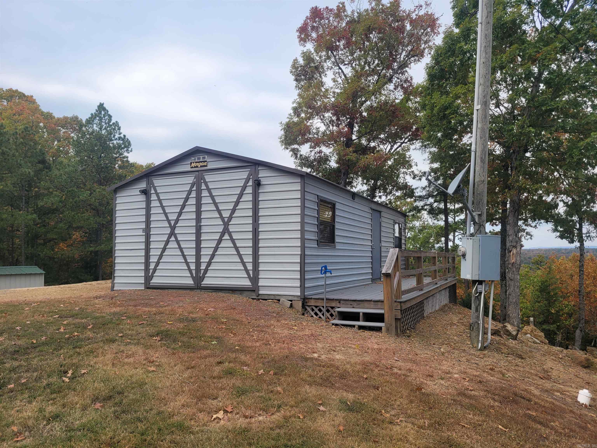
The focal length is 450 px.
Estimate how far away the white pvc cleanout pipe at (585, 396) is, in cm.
445.0
